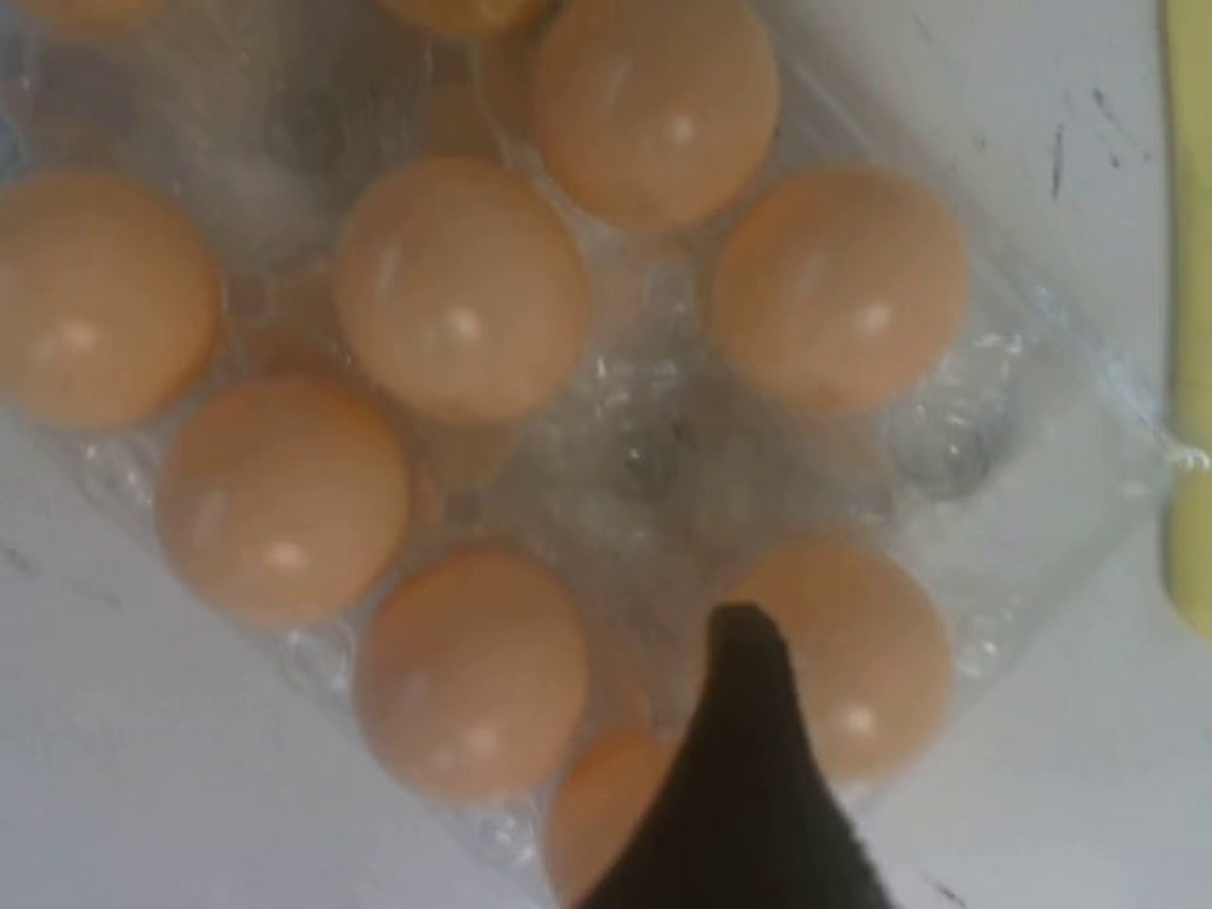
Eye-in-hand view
The real-world width of the egg at (839,288) is close to 1.6 in.
From the lens, the egg at (839,288) is about 7.4 in away.
